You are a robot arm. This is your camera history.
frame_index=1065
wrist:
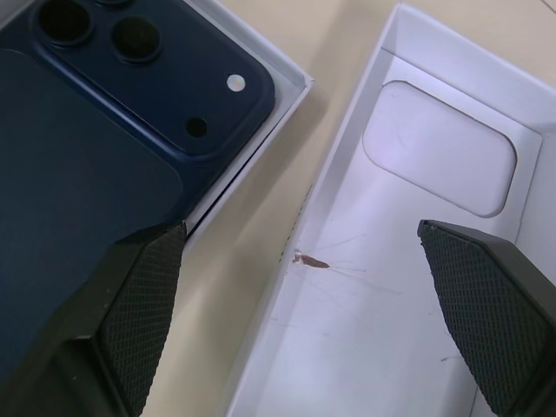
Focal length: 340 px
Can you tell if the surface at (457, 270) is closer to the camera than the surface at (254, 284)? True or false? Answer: true
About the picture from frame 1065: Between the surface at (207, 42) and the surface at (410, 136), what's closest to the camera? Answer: the surface at (207, 42)
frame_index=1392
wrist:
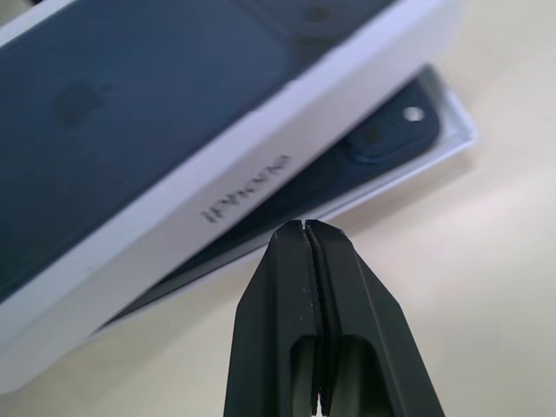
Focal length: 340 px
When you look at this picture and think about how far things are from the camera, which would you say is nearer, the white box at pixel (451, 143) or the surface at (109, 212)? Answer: the surface at (109, 212)
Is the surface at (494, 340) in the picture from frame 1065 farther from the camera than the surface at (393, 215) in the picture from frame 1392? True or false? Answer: false
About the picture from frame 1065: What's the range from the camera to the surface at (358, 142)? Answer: about 7.0 inches
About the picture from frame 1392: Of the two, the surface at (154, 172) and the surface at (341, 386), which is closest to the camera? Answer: the surface at (341, 386)
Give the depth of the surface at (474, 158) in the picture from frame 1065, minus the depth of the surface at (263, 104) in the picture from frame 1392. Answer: 3.9 inches
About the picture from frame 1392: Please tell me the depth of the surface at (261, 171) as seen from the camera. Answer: about 3.9 inches
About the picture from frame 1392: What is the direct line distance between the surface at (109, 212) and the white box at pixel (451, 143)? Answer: about 4.8 inches
